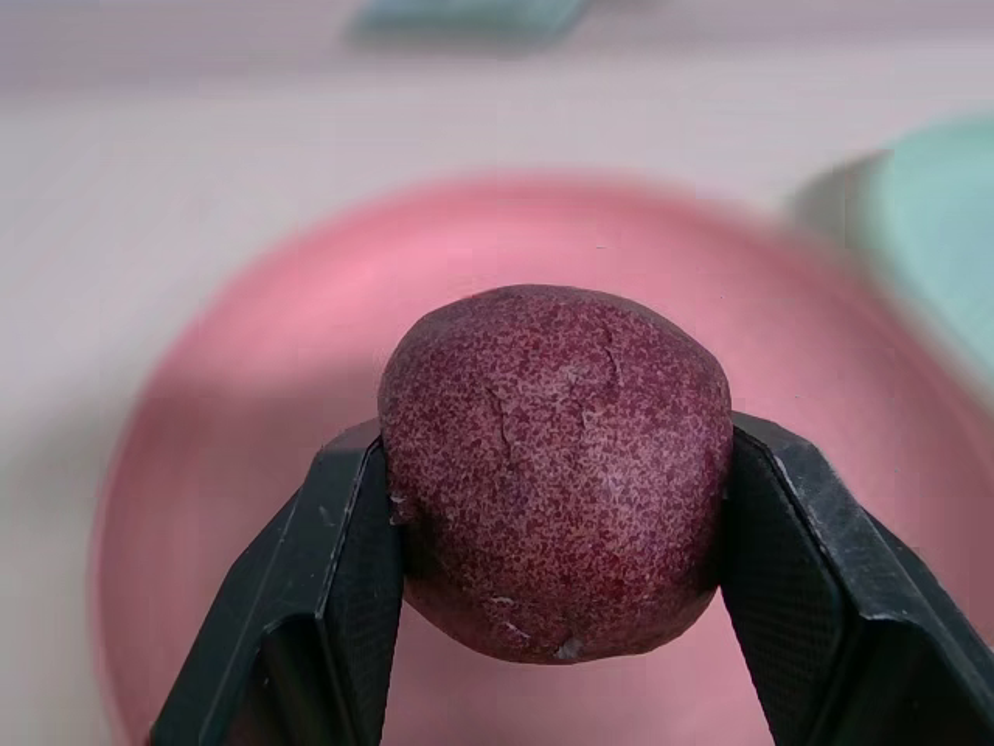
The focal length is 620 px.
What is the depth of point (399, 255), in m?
0.191
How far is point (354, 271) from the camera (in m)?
0.185
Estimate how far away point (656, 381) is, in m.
0.083
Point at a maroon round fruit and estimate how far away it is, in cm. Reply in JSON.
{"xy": [556, 420], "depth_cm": 7.8}
